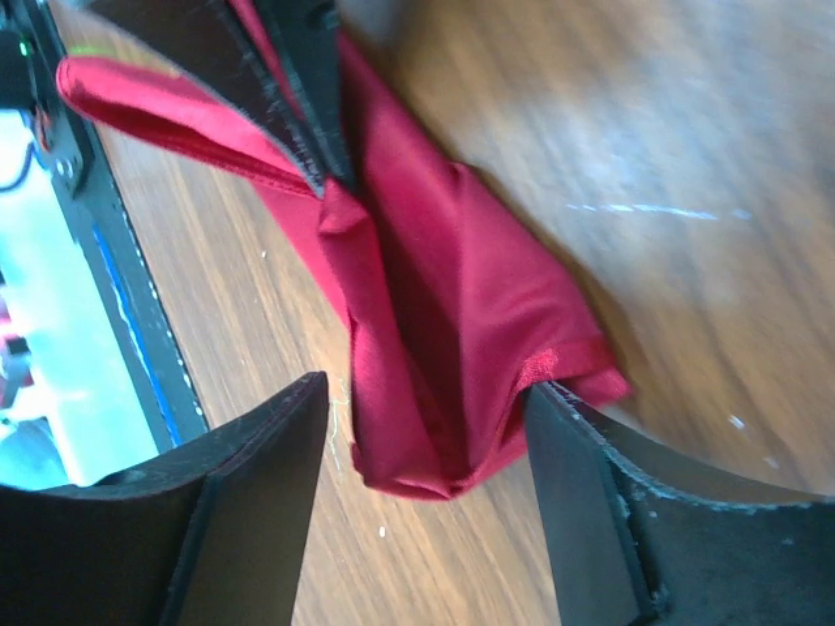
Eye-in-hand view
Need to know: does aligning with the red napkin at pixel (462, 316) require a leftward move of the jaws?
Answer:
No
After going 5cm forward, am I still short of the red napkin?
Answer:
No
